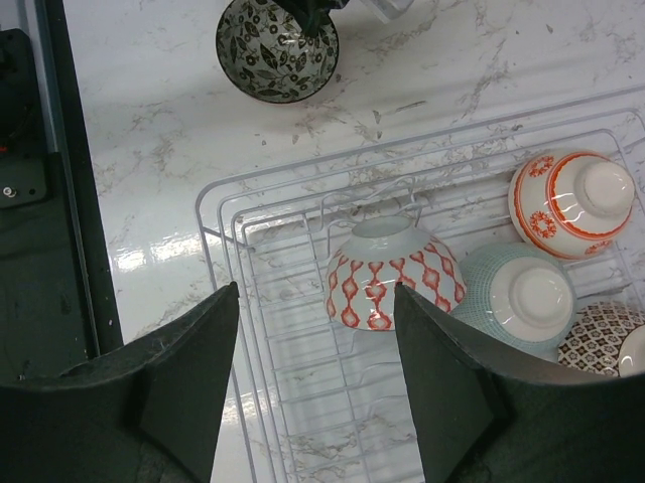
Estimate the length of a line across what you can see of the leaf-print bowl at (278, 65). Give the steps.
Actual size ≈ 12.3 cm
Opposite edges: (216, 34), (333, 72)
Size in pixels = √((333 - 216)² + (72 - 34)²) = 123 px
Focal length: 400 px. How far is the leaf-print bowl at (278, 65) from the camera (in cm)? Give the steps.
Depth = focal length × actual size / size in pixels = 400 × 12.3 / 123 = 40.0 cm
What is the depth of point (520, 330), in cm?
32.2
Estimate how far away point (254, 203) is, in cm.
41.1
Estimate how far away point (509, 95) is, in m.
0.43
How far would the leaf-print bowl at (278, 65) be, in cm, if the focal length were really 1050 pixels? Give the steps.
Depth = focal length × actual size / size in pixels = 1050 × 12.3 / 123 = 105.0 cm
